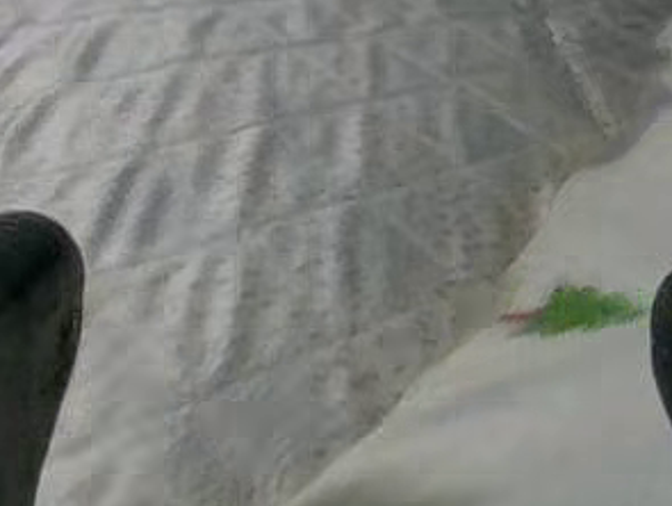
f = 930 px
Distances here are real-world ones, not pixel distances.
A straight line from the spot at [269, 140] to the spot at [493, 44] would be 296 mm long.
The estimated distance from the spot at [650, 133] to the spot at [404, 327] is 164 mm.
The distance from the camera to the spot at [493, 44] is 831 mm.
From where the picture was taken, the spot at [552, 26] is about 892 mm away.
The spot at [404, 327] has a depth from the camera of 506 mm.
